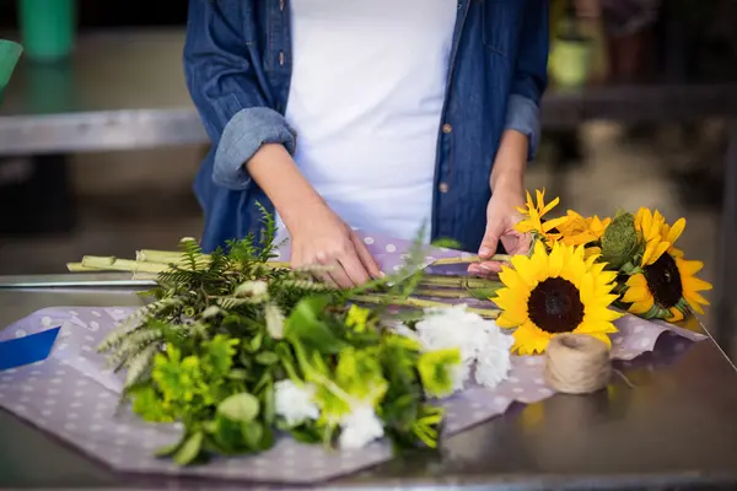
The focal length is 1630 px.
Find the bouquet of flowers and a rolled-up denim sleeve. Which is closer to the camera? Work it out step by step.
Bouquet of flowers: pixel (292, 354), depth ≈ 165.5 cm
Rolled-up denim sleeve: pixel (248, 144), depth ≈ 209.4 cm
Depths: 165.5 < 209.4
Closer to the camera: bouquet of flowers
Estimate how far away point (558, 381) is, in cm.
173.0
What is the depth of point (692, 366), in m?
1.802
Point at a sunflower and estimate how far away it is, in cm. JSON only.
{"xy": [555, 297], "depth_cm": 182.0}
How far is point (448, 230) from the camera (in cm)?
229.4
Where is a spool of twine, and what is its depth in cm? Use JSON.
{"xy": [577, 363], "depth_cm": 171.2}
